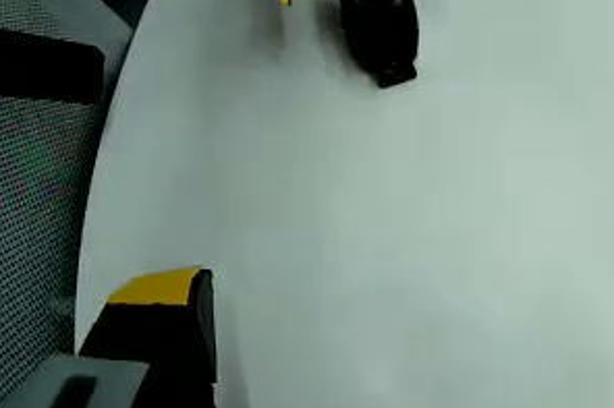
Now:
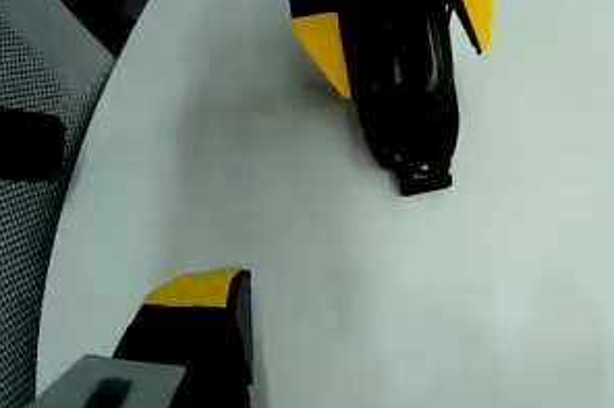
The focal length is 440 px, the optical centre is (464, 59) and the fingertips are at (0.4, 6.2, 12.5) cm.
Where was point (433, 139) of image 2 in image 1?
[401, 46]
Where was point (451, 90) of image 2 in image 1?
[412, 7]
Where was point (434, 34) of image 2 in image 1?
out of view
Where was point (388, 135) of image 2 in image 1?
[366, 49]
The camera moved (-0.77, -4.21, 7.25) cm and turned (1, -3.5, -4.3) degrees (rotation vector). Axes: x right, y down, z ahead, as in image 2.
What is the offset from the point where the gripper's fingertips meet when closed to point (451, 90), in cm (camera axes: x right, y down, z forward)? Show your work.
In image 1: (412, 7)
Lens distortion: small
With the camera's turn undone = (412, 7) rotated by (-1, 3.5, 4.3) degrees = (443, 12)
Parallax in y = 12 - 90 = -78 px
Pixels from centre = 12 - 59 = -47 px
Depth = (focal length × move down - pixels from centre × move ahead) / parallax = (440 × (-4.21) - (-47) × 7.25) / (-78) = (-1852.4 - (-340.75)) / (-78) = -1511.65 / (-78) = 19.4 cm
Right of the camera = (x - centre x) × depth / focal length = (451 - 464) × 19.4 / 440 = -0.6 cm
Down from the camera = (y - centre y) × depth / focal length = (90 - 59) × 19.4 / 440 = 1.4 cm
From the fingertips = (right, down, depth) - fingertips = (-0.6, 1.4, 19.4) - (0.4, 6.2, 12.5) = (-1.0, -4.8, 6.9) cm
Between the fingers? no
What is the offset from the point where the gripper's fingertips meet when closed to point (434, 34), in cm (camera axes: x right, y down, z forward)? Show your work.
In image 1: out of view, so can't triangulate
Depth ≈ 17.5 cm
Right of the camera = (x - centre x) × depth / focal length = (434 - 464) × 17.5 / 440 = -1.2 cm
Down from the camera = (y - centre y) × depth / focal length = (34 - 59) × 17.5 / 440 = -1.0 cm
From the fingertips = (right, down, depth) - fingertips = (-1.2, -1.0, 17.5) - (0.4, 6.2, 12.5) = (-1.6, -7.2, 5.0) cm
Between the fingers? no
